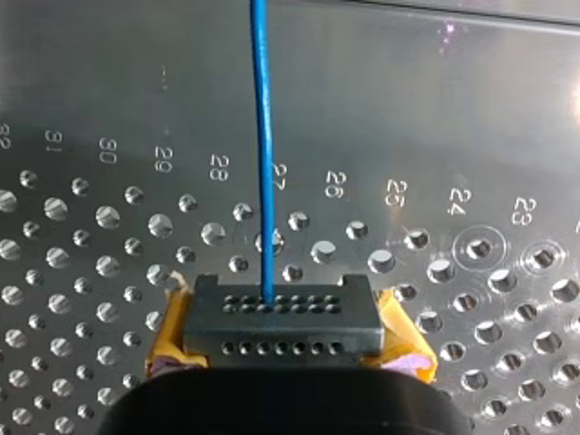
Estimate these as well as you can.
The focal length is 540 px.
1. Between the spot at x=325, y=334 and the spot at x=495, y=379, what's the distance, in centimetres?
11.8 cm
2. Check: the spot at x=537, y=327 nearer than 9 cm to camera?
Nope
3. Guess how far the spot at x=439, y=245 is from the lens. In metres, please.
That's 0.184 m.
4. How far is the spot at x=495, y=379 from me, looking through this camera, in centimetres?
That's 19.7 cm.
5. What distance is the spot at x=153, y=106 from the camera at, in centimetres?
Its depth is about 18.2 cm.
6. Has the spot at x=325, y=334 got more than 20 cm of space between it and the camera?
Nope
